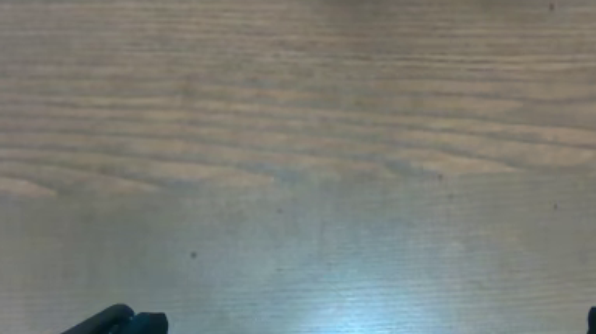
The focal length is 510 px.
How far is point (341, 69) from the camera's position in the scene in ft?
1.256

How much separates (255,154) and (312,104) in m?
0.056

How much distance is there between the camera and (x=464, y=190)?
0.373 metres

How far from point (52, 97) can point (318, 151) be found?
19.9 centimetres

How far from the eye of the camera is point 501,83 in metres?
0.372

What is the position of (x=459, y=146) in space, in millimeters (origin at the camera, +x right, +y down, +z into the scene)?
(124, -15, 374)

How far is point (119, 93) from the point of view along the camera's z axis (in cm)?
39.7

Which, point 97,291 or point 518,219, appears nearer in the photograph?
point 518,219

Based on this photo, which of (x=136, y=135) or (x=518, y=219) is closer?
(x=518, y=219)

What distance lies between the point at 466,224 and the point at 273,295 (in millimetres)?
155

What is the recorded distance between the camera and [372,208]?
37.9cm

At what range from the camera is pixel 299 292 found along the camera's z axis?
38.3cm

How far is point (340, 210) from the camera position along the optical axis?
38.1cm

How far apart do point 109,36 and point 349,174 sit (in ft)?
0.675

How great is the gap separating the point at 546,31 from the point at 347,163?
18.8 centimetres

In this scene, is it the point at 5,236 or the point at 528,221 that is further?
the point at 5,236

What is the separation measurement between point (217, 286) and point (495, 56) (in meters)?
0.274

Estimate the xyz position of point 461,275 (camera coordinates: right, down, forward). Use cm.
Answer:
(12.4, 8.3, 37.2)

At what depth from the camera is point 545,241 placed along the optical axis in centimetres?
36.7

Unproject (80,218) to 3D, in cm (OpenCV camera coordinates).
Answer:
(-15.6, 3.7, 39.7)

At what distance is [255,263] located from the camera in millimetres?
386
